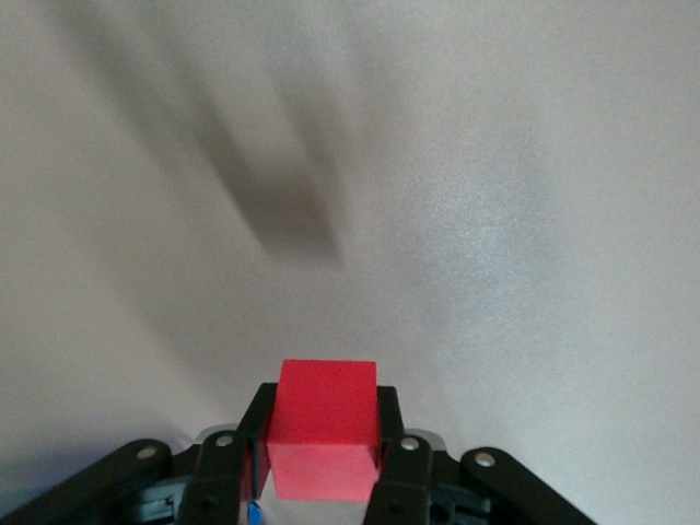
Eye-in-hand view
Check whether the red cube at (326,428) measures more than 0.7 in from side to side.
yep
